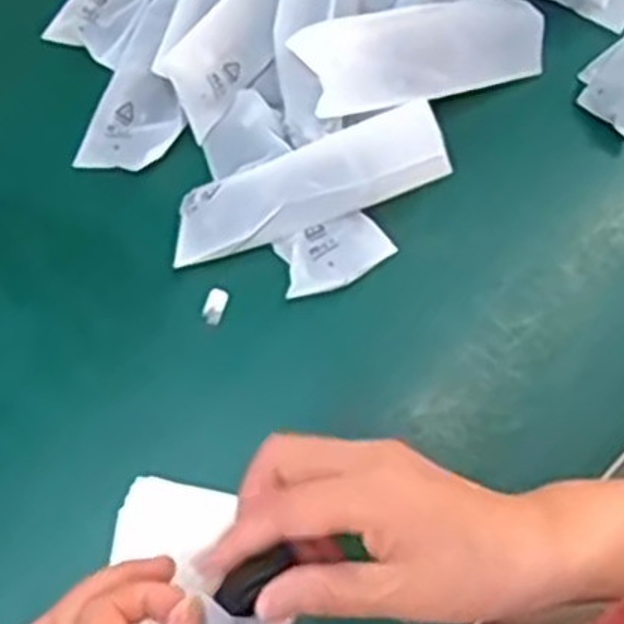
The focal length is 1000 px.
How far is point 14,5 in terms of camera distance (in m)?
0.619

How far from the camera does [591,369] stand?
0.567m

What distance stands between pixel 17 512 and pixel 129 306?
126 millimetres

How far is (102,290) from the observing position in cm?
55.8

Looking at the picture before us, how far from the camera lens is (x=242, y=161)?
0.576m

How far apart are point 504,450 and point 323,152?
0.620 ft

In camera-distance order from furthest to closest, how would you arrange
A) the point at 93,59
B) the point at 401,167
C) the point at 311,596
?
the point at 93,59 → the point at 401,167 → the point at 311,596

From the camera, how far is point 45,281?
0.558 m

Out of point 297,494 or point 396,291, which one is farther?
point 396,291

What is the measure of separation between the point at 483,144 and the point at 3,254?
28.9 cm

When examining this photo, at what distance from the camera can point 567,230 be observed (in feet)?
1.939

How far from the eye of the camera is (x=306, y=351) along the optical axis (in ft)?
1.828

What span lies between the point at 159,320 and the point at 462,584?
238 mm

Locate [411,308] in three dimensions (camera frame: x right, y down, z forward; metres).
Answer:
(0.056, -0.002, 0.570)

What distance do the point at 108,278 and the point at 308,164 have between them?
132mm

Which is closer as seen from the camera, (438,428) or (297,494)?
(297,494)

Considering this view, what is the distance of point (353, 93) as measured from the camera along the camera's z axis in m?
0.541

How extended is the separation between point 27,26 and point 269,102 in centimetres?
16.6

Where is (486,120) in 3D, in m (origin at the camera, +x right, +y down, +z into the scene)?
(0.105, -0.115, 0.602)

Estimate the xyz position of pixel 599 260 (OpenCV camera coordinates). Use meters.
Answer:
(0.165, -0.030, 0.588)

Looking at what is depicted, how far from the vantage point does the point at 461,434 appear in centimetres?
55.5

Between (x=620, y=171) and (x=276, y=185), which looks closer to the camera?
(x=276, y=185)

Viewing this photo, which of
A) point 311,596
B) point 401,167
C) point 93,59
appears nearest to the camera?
point 311,596
